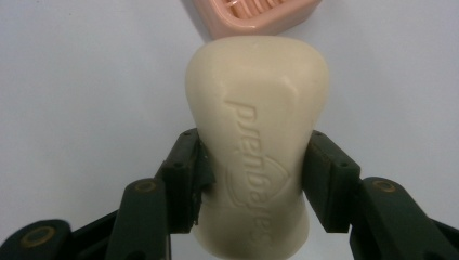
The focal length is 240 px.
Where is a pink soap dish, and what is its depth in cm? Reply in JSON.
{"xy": [233, 17], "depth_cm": 14.1}
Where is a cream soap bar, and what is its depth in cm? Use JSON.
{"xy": [257, 76], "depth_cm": 7.7}
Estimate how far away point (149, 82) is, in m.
0.17
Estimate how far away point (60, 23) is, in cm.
15.7
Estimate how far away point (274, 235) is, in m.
0.09
